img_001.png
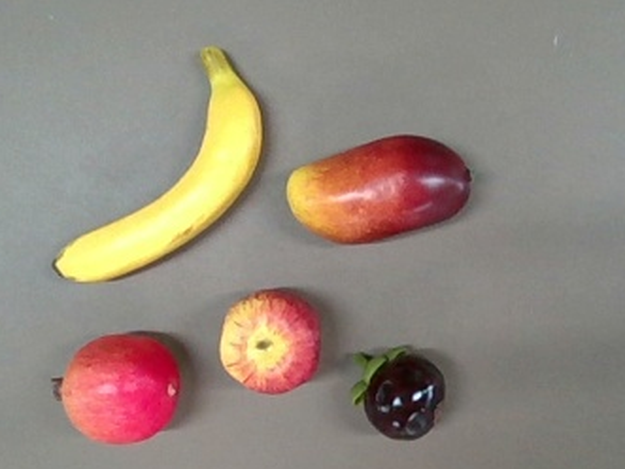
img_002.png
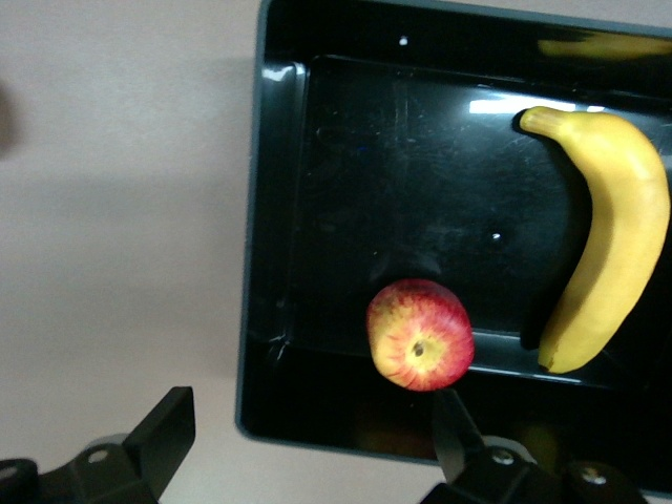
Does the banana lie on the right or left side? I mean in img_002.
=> right
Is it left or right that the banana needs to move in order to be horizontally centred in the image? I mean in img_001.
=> right
